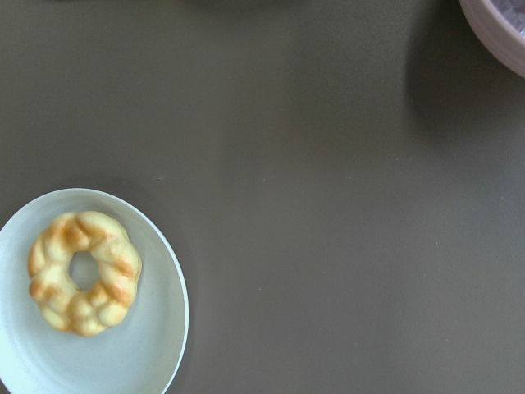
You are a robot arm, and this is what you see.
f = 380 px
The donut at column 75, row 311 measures 97 millimetres across.
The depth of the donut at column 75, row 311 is 311 millimetres.
